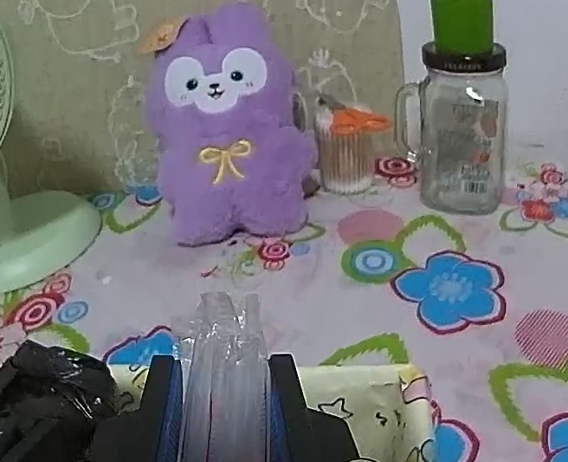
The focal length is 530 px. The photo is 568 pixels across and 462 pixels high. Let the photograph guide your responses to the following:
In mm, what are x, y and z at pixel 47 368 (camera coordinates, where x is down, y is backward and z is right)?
(41, -143, -69)

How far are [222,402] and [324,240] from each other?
13.13 inches

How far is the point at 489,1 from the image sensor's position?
0.368 m

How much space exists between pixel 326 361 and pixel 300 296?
69 millimetres

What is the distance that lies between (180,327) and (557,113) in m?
0.476

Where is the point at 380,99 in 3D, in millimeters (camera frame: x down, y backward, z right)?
(-138, -545, 103)

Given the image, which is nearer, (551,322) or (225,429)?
(225,429)

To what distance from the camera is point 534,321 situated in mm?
328

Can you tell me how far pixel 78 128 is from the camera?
0.551m

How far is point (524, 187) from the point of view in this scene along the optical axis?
47.5 centimetres

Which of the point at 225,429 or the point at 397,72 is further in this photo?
the point at 397,72

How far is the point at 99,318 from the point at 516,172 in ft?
1.362

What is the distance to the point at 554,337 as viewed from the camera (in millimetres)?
313

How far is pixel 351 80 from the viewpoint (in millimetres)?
535

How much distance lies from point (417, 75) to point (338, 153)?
0.137 meters

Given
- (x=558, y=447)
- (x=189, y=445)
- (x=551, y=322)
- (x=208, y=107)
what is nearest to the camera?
(x=189, y=445)

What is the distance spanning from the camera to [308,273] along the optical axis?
16.12 inches

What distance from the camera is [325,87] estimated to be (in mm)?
539

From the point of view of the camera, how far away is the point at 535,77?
0.530 meters

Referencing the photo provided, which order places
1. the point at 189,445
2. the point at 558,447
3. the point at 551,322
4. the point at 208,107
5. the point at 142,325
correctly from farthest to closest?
1. the point at 208,107
2. the point at 142,325
3. the point at 551,322
4. the point at 558,447
5. the point at 189,445

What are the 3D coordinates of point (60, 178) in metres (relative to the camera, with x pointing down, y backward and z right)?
(-0.061, -0.580, -0.259)

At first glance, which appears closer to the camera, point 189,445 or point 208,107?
point 189,445

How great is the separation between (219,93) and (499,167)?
0.245 m
